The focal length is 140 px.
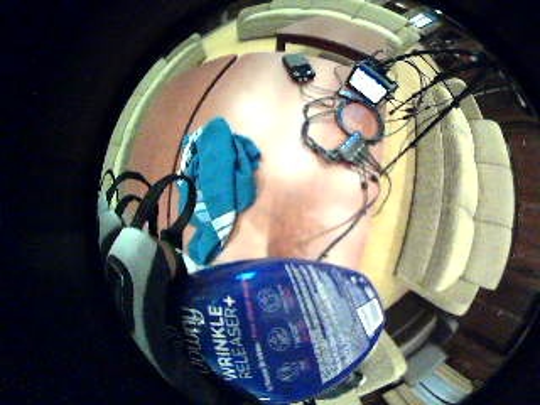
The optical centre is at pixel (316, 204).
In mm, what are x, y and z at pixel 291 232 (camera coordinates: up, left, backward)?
(-67, 63, -328)

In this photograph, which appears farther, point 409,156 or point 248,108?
point 409,156

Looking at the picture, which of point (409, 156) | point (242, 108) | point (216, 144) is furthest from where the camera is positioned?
point (409, 156)

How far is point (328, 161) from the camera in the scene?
0.330 meters

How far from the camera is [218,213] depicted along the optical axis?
0.258 meters

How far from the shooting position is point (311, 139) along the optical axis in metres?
0.303

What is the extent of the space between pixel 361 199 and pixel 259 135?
0.313 metres

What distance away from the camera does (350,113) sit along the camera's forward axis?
1.119 feet

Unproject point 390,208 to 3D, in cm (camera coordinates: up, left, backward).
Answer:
(-2.7, -48.8, -83.4)

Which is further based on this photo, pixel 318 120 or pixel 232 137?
pixel 318 120

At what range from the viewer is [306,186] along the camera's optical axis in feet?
1.072

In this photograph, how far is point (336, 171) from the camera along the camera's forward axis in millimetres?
334

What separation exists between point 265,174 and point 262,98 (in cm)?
23.3

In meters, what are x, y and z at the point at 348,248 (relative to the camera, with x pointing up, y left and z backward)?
(-0.118, -0.083, -0.348)

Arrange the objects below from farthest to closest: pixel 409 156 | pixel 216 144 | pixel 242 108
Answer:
pixel 409 156
pixel 242 108
pixel 216 144

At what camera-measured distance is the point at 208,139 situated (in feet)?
0.685

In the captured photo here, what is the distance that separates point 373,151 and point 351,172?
105 millimetres

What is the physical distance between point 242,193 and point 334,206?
220 mm

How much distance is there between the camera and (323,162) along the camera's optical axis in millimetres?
329

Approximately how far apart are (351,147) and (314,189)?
0.136m

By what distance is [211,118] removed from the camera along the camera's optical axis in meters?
0.282

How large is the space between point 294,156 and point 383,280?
105.4cm
